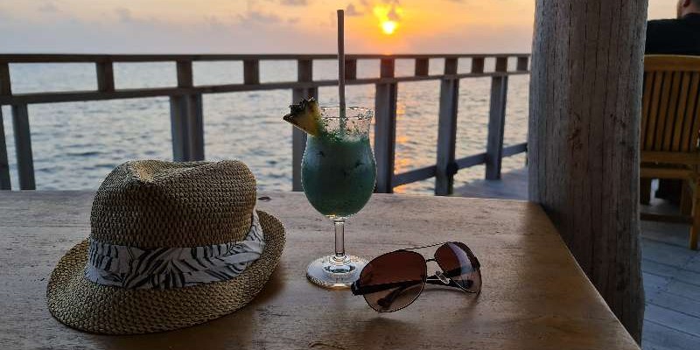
From the camera's viewpoint, the farther of the drinking straw at pixel <341, 67> and the spot at pixel <120, 287> is the drinking straw at pixel <341, 67>.
The camera depth at the sunglass lens at pixel <393, 280> is 69.8 centimeters.
Looking through the camera, the straw hat at pixel <171, 227> is about 66.0 centimeters away.
Weighing the spot at pixel <611, 25> against the cocktail glass at pixel <339, 185> for camera distance, the nearer is the cocktail glass at pixel <339, 185>.
The distance from the camera to the aviator sunglasses at pixel <413, 275> comes out to 71.2 centimeters.
